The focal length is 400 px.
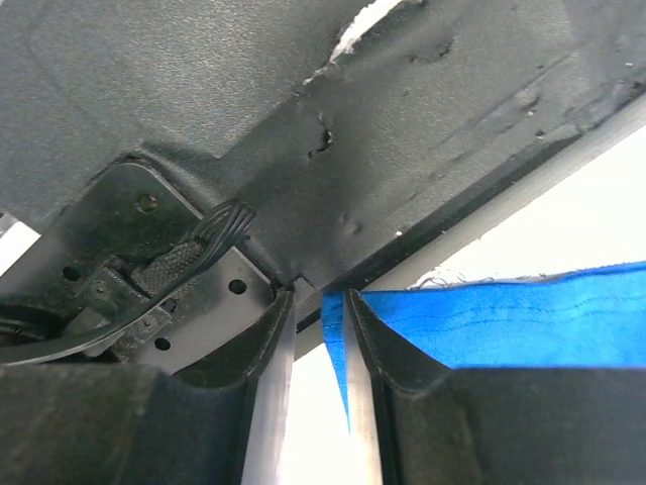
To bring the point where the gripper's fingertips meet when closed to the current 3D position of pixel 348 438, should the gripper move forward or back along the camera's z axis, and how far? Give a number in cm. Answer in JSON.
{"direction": "forward", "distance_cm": 3.5}

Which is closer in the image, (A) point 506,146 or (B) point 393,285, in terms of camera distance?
(A) point 506,146

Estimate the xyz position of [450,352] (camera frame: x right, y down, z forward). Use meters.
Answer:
(0.051, 0.042, 0.158)

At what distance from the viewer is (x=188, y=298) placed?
0.141 metres

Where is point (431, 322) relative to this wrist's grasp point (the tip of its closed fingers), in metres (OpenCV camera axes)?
(0.043, 0.010, 0.002)

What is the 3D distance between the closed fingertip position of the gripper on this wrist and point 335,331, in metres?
0.015

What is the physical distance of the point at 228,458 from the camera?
0.203 ft

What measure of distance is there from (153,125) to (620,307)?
0.177 meters

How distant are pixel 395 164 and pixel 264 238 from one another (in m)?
0.050

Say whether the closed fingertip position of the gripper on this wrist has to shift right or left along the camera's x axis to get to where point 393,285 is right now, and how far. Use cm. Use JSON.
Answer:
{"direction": "right", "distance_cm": 2.7}

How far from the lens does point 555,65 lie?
0.112 m

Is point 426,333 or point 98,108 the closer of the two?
point 98,108

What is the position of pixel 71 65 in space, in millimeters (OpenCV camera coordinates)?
(-70, -50, 109)

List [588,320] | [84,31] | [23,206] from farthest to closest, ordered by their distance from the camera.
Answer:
[588,320], [23,206], [84,31]

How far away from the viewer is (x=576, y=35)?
0.355 feet

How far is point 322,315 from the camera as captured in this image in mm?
150

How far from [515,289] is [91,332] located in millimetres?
157

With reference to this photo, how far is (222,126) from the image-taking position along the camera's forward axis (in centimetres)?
11.8

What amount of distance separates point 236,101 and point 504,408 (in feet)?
0.351

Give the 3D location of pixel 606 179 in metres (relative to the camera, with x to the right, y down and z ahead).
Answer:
(0.092, -0.022, 0.127)

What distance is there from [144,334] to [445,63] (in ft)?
0.451

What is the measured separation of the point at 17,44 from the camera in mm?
106

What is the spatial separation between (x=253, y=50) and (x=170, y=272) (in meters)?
0.076

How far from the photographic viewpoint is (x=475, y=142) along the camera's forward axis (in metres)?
0.122

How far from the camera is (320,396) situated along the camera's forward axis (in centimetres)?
17.1

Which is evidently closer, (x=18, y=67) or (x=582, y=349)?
(x=18, y=67)

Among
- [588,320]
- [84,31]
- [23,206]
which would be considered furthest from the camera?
[588,320]
